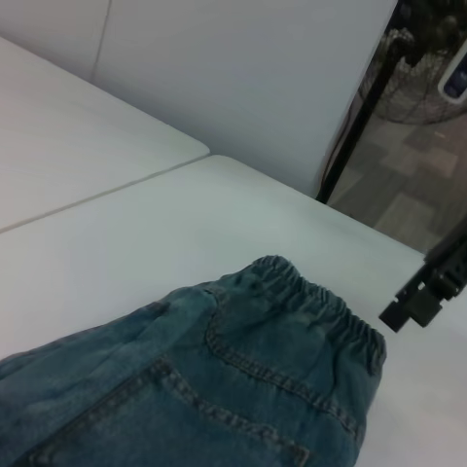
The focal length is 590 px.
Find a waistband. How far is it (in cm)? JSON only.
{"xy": [308, 301], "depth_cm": 50.6}
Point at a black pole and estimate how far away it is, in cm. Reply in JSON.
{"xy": [361, 123], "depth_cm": 174.7}
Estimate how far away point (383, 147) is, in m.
3.816
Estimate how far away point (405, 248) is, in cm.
76.7
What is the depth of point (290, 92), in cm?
82.9
